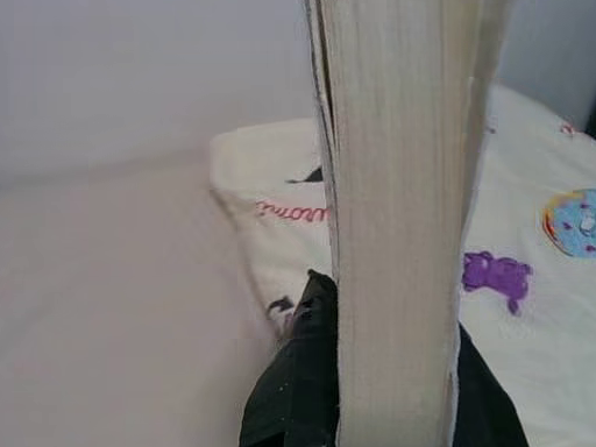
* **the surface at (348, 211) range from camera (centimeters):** 6
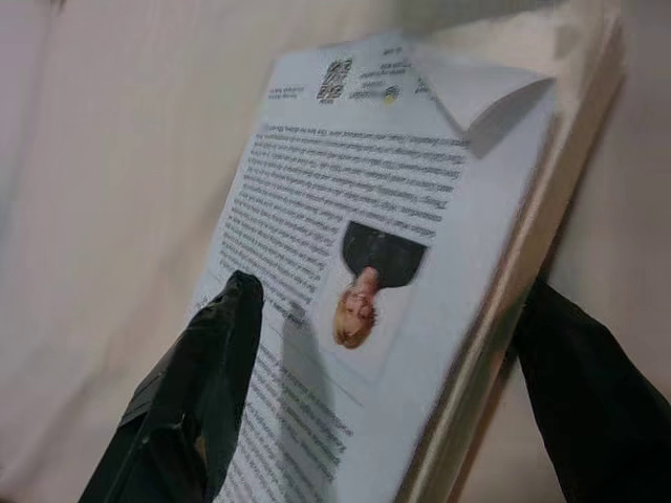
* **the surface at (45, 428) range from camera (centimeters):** 28
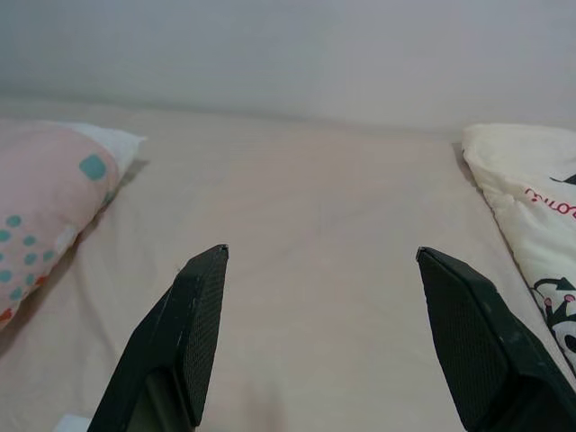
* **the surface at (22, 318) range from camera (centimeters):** 44
